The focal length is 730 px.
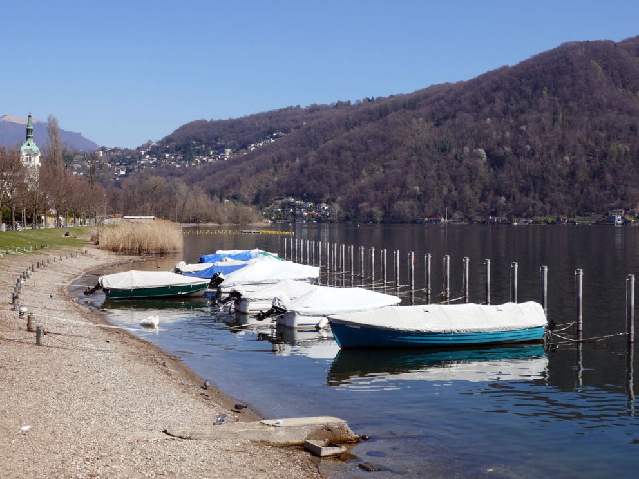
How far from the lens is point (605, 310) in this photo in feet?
137

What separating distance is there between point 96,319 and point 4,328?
10519mm

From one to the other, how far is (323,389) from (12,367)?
9.16 meters

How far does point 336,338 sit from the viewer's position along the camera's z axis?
30.2 metres

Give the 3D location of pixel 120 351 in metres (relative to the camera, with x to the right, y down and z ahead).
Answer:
(-7.27, 4.09, 26.99)

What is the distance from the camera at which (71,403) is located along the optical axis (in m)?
17.1

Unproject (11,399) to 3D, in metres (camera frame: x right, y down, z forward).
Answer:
(-6.89, 3.58, 16.56)

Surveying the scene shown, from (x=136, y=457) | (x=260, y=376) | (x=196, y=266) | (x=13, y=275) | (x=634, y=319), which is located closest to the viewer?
(x=136, y=457)

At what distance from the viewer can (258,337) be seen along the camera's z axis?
113 feet

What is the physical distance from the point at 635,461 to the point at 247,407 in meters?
9.73

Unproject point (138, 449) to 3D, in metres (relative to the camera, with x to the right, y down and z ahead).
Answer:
(-3.38, 3.93, 13.80)

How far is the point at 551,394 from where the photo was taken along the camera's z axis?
2277 cm

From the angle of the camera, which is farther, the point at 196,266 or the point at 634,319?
the point at 196,266

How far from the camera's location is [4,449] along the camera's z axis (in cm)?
1279

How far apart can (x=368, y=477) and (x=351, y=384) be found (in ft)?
32.1

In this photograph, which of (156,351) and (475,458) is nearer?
(475,458)

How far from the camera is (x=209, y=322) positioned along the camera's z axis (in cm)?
3930

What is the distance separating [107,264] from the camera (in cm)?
7345

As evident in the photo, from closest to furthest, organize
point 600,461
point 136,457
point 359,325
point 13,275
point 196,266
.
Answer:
point 136,457, point 600,461, point 359,325, point 13,275, point 196,266

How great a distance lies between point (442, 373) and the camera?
85.3ft

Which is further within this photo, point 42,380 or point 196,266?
point 196,266

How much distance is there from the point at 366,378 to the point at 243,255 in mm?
43911

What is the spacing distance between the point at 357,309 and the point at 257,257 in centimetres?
2969
